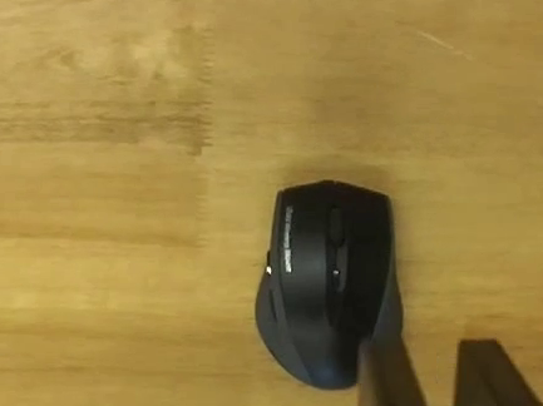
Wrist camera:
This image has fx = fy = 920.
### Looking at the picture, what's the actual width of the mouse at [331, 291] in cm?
Approximately 6.5 cm.

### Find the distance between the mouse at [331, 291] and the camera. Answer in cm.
Roughly 41.8 cm from the viewpoint.

